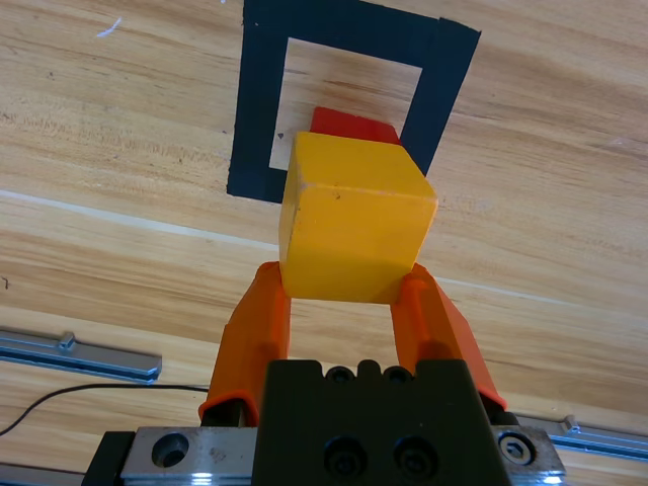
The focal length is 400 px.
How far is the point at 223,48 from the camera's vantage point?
0.178 metres

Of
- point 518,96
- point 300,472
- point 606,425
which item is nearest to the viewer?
point 300,472

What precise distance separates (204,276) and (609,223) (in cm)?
24.0

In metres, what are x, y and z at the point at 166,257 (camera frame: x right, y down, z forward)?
(-0.096, 0.004, 0.242)

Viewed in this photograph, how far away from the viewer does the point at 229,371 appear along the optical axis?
3.67 inches

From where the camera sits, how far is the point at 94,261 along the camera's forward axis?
245mm

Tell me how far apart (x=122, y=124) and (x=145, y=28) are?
0.048 meters

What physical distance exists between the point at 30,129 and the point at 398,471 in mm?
234

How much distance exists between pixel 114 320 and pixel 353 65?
226 mm

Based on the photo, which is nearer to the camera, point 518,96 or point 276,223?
point 518,96

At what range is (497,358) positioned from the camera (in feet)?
0.928

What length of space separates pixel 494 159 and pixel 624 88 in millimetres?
63

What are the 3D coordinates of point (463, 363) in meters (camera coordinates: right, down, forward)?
(0.029, 0.023, 0.082)

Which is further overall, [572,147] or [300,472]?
[572,147]

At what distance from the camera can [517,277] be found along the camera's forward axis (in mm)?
243

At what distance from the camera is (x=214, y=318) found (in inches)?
10.58

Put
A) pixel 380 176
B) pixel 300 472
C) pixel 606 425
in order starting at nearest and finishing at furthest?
pixel 300 472 → pixel 380 176 → pixel 606 425

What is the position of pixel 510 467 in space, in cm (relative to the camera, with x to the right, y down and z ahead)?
(3.5, 4.1, 7.4)

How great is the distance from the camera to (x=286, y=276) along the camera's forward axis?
11.9 cm

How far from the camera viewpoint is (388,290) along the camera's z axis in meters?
0.123

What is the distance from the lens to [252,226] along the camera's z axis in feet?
0.750

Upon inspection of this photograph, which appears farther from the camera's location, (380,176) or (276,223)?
(276,223)

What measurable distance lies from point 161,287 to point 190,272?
0.080 feet
